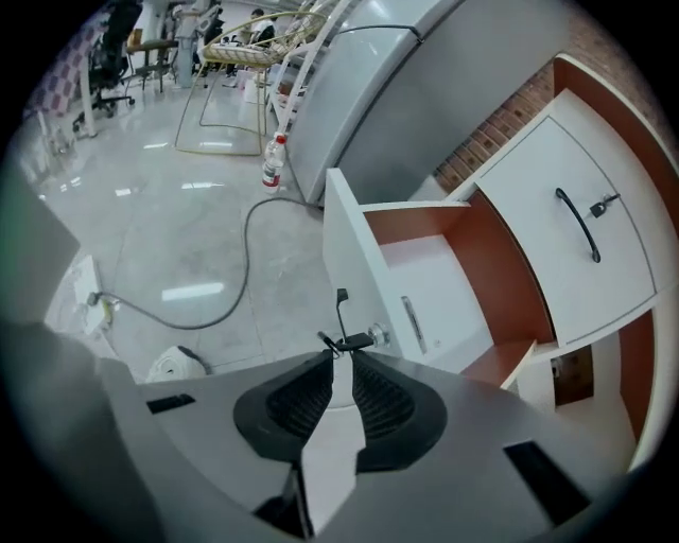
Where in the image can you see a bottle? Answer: column 274, row 158
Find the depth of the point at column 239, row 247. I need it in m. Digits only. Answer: 0.425
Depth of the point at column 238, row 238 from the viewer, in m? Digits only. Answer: 0.437
